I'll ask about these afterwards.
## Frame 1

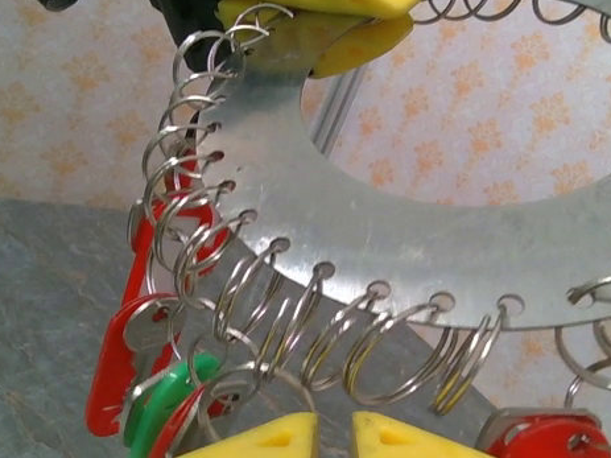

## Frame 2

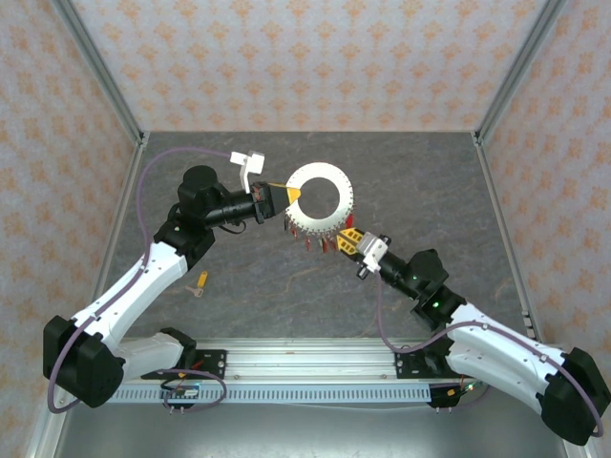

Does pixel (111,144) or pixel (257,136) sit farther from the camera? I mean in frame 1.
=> pixel (111,144)
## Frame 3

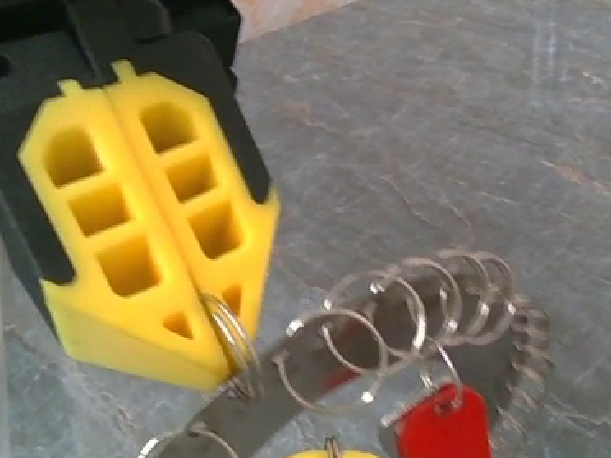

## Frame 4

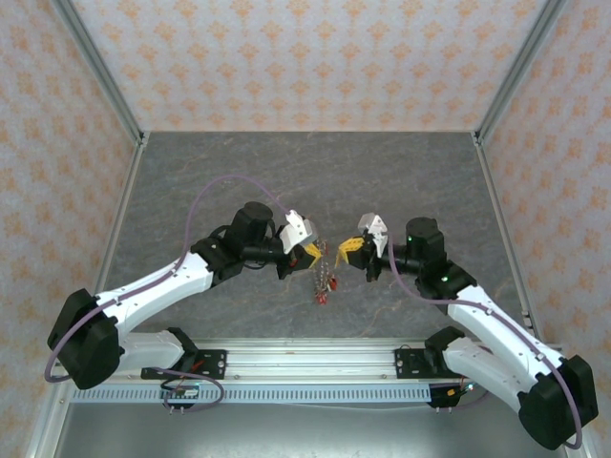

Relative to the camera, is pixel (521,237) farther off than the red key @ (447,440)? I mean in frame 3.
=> yes
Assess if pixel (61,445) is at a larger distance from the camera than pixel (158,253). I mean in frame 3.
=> yes
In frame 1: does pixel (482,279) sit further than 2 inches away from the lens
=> yes
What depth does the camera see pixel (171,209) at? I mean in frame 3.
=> 5.2 inches
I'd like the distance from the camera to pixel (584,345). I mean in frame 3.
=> 13.1 inches
